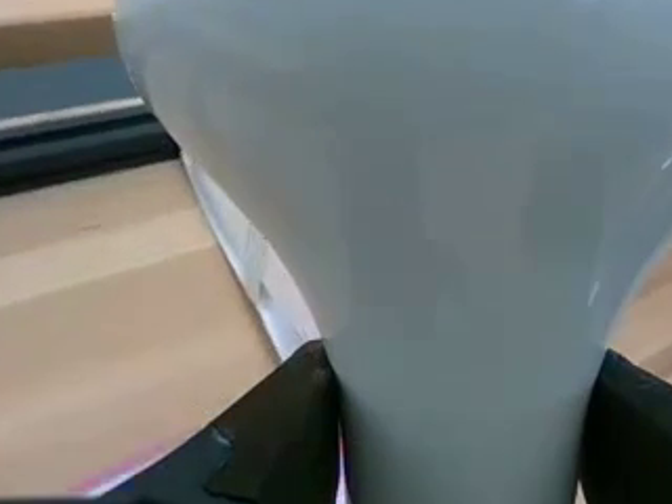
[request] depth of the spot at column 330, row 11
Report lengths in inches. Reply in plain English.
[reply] The z-distance from the camera to the spot at column 330, row 11 is 2.5 in.
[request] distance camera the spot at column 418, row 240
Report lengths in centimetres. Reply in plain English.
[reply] The depth of the spot at column 418, row 240 is 7.3 cm.
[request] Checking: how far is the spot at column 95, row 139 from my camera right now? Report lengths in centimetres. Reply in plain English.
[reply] The spot at column 95, row 139 is at a depth of 30.4 cm.
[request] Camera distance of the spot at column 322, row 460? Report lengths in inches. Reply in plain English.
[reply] The distance between the lens and the spot at column 322, row 460 is 3.4 in.
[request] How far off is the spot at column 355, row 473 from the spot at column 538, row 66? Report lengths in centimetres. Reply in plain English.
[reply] Measured point to point, the spot at column 538, row 66 and the spot at column 355, row 473 are 6.2 cm apart.
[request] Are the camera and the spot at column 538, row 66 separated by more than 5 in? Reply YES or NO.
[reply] NO.
